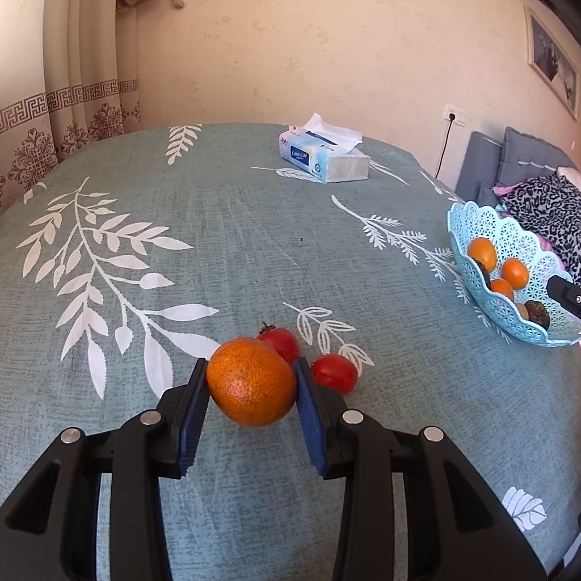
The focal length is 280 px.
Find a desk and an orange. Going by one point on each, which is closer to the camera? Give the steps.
Desk: at (209, 223), depth ~ 27.1 cm
Orange: at (251, 388), depth ~ 9.5 cm
Comparison: 9.5 < 27.1
Answer: orange
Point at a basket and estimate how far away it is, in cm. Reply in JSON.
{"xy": [473, 236], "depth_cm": 25.6}
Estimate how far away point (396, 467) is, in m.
0.061
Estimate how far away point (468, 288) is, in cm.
20.2
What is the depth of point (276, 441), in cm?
13.0
